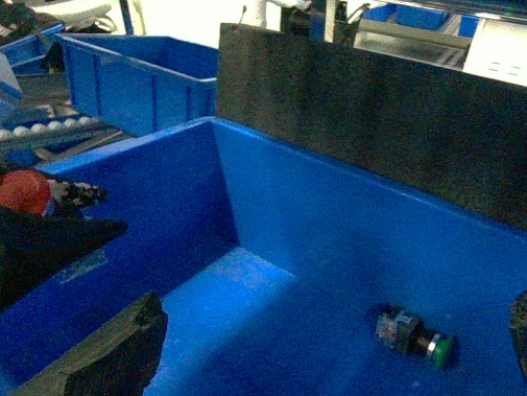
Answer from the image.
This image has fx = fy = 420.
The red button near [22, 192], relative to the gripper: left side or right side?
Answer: left
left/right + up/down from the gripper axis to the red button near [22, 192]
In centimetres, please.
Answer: left: 16.6 centimetres and down: 3.9 centimetres
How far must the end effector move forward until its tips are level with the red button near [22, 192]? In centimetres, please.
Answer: 12.7 centimetres
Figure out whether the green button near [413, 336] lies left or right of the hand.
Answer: right
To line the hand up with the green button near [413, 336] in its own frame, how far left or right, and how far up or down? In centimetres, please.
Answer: right: 10.5 centimetres and down: 26.2 centimetres
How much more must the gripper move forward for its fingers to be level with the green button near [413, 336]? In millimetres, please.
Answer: 233 millimetres
